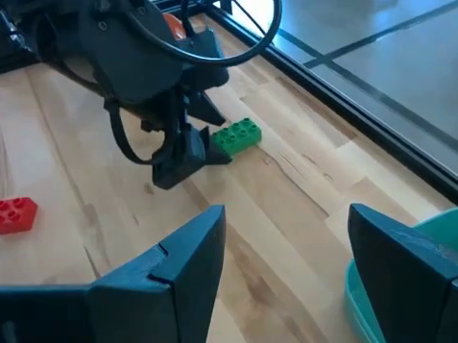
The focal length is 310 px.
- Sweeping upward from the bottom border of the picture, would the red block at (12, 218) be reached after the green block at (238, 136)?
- no
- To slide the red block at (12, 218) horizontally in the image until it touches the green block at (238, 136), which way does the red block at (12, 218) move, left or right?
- right
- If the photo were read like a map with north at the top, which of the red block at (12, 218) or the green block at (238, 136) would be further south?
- the red block
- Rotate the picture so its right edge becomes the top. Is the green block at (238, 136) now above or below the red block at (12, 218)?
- above
